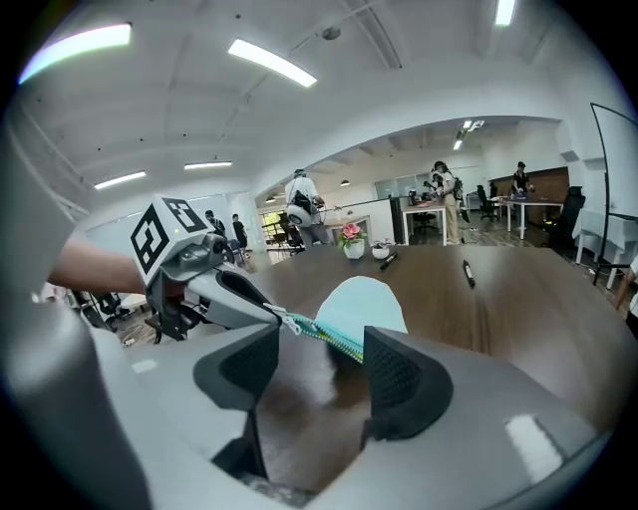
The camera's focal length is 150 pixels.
If I'm looking through this camera, how far away is the point at (266, 175)?
[a] 2.25 meters
[b] 4.00 meters
[b]
What's the range from the camera to the point at (274, 249)?
[a] 2.28 meters
[b] 4.54 meters
[c] 9.05 meters
[b]
Measure how far the point at (325, 295) and the point at (346, 145) are from each other.
[a] 3.04 meters
[b] 6.23 meters
[a]
What distance is the point at (233, 147) from the camera at?
[a] 1.03 meters
[b] 1.85 meters
[c] 3.32 meters
[d] 5.97 meters
[c]
Give me the range from the camera to the point at (335, 131).
[a] 1.69 meters
[b] 1.15 meters
[c] 3.66 meters
[d] 2.49 meters
[d]
Check whether the distance from the camera to the point at (325, 295) exceeds 0.9 meters.
[a] No
[b] Yes
[a]
The point at (335, 131) and the point at (233, 147): distance?
[a] 2.90 meters
[b] 0.83 meters
[c] 1.55 meters
[a]
